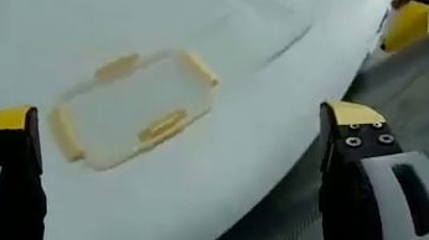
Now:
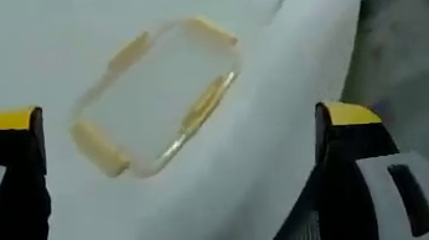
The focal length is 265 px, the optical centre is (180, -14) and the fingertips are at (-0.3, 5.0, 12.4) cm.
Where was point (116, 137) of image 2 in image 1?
[82, 133]
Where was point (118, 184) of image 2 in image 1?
[73, 170]
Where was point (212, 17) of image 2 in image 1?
[203, 56]
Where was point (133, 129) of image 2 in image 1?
[99, 129]
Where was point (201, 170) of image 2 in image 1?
[147, 181]
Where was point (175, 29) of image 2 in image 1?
[167, 58]
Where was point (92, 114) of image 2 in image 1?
[70, 108]
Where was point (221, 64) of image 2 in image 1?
[195, 100]
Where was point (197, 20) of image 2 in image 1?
[187, 55]
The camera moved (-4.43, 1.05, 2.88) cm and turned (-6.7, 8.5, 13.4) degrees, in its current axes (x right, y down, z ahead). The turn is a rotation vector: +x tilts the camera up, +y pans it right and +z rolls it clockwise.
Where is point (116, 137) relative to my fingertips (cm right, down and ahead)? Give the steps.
Match in image 1: (82, 133)
Lens distortion: noticeable, but triangulation still works here
Without the rotation = (82, 133) rotated by (6.7, -8.5, -13.4) degrees = (77, 125)
Parallax in x = 77 - 116 = -39 px
Pixels from centre = 77 - 180 = -103 px
Depth = (focal length × move right - pixels from centre × move ahead) / parallax = (265 × (-4.43) - (-103) × 2.88) / (-39) = (-1173.95 - (-296.64)) / (-39) = -877.31 / (-39) = 22.5 cm
Right of the camera ≈ -6.4 cm
Down from the camera ≈ 15.1 cm
From the fingertips = (right, down, depth) - fingertips = (-6.4, 15.1, 22.5) - (-0.3, 5.0, 12.4) = (-6.1, 10.1, 10.1) cm
Would closing now pinch that exact spot? no
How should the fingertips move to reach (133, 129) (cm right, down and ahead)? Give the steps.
Match in image 1: (99, 129)
Lens distortion: noticeable, but triangulation still works here
Without the rotation = (99, 129) rotated by (6.7, -8.5, -13.4) degrees = (93, 116)
Parallax in x = 93 - 133 = -40 px
Pixels from centre = 93 - 180 = -87 px
Depth = (focal length × move right - pixels from centre × move ahead) / parallax = (265 × (-4.43) - (-87) × 2.88) / (-40) = (-1173.95 - (-250.56)) / (-40) = -923.39 / (-40) = 23.1 cm
Right of the camera ≈ -4.7 cm
Down from the camera ≈ 14.2 cm
From the fingertips = (right, down, depth) - fingertips = (-4.7, 14.2, 23.1) - (-0.3, 5.0, 12.4) = (-4.4, 9.2, 10.7) cm
Would closing now pinch that exact spot? no
